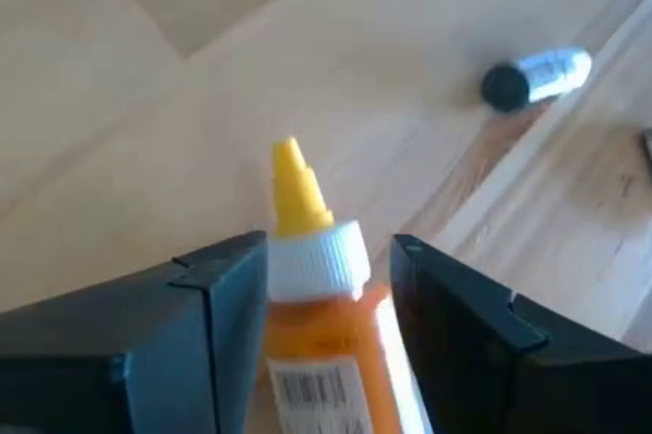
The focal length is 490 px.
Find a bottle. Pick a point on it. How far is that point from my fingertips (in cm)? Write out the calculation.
Where the fingertips would meet: pixel (335, 253), depth ≈ 10.9 cm
Bottle: pixel (524, 81), depth ≈ 16.6 cm
Forward = object depth - fingertip depth = 16.6 - 10.9 = 5.7 cm
Right of the fingertips ≈ 7.1 cm
Down from the fingertips ≈ -5.0 cm
Straight-line distance = sqrt(forward^2 + right^2 + down^2) = sqrt(5.7^2 + 7.1^2 + (-5.0)^2) = 10.4 cm
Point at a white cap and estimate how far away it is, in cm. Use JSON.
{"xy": [318, 263], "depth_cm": 11.5}
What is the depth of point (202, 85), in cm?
14.1
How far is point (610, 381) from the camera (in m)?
0.043
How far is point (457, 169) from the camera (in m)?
0.172
